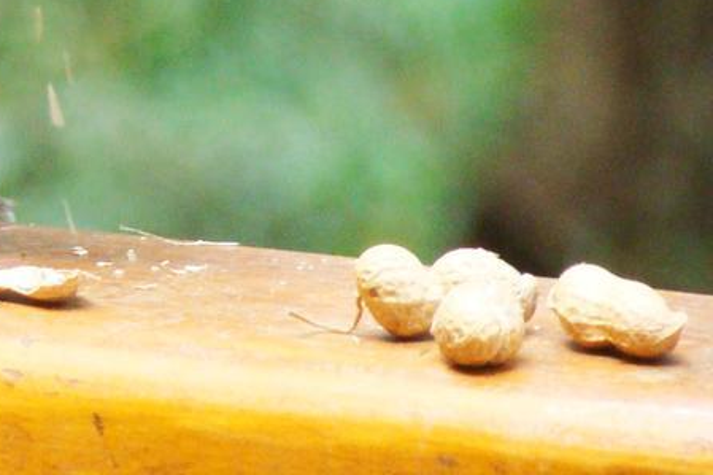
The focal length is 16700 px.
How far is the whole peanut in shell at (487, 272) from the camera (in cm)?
337.6
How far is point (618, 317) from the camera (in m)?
3.354
